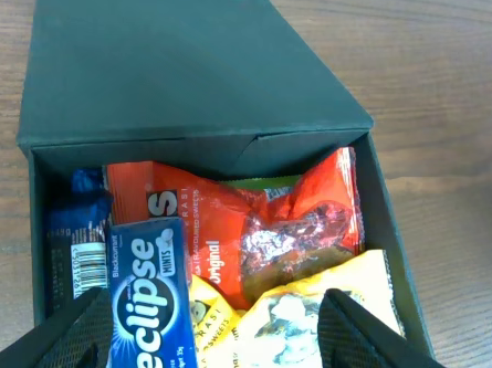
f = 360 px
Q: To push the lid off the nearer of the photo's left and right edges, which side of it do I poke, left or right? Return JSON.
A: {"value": "right"}
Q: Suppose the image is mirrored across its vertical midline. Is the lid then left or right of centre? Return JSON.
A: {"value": "right"}
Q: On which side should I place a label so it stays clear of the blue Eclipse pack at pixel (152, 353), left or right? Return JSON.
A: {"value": "right"}
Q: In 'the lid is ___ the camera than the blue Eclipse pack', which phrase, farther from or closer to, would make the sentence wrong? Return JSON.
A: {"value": "closer to"}
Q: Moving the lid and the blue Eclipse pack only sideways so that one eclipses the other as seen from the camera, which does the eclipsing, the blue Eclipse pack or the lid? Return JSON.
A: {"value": "the blue Eclipse pack"}
